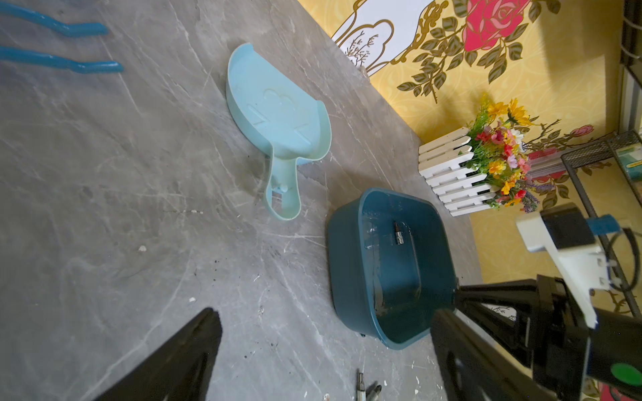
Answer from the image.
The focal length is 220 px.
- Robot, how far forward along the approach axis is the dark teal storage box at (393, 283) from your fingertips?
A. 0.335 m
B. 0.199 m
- B.
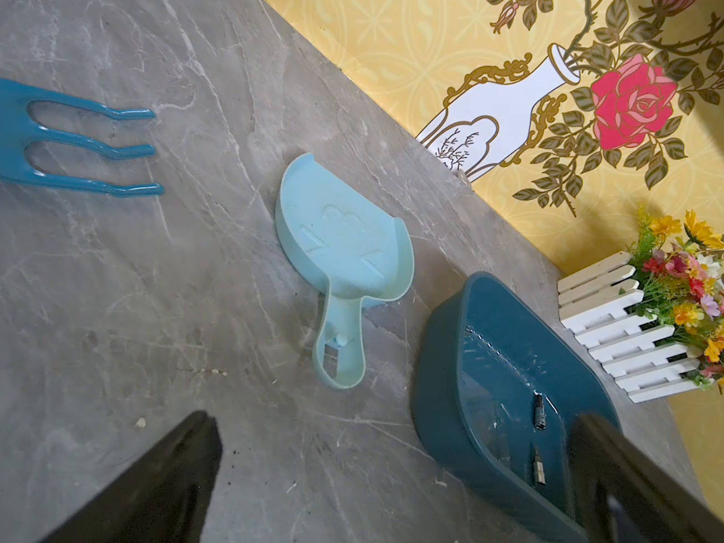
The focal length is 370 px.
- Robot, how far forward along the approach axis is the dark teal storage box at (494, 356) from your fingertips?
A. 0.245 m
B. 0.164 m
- A.
